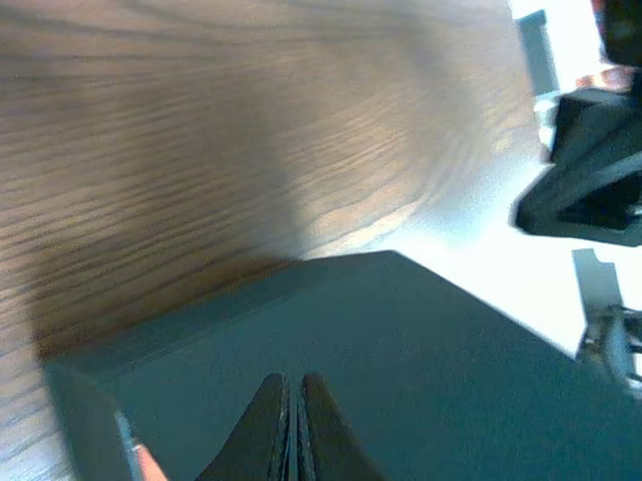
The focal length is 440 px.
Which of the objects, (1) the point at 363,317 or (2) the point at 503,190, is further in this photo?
(2) the point at 503,190

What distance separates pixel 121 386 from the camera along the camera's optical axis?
154 millimetres

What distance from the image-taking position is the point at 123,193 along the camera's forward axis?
24.6 centimetres

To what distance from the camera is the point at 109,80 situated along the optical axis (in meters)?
0.24

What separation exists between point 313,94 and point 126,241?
21.5cm

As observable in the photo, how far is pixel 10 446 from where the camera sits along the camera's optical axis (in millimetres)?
194

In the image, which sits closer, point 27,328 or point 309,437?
point 309,437

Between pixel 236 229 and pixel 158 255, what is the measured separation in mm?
63

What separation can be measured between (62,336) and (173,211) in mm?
96

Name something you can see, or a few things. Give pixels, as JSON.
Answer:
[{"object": "lid", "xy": [421, 361]}]

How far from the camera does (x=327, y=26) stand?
40.3cm

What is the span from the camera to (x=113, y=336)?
0.23m

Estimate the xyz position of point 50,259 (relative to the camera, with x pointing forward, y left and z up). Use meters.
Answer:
(0.214, 0.140, -0.010)

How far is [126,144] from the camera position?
250 mm

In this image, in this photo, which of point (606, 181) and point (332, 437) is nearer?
point (332, 437)

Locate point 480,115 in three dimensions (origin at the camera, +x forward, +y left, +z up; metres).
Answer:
(0.656, -0.234, 0.184)

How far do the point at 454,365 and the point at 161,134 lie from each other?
21.3cm

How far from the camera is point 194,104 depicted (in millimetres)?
288
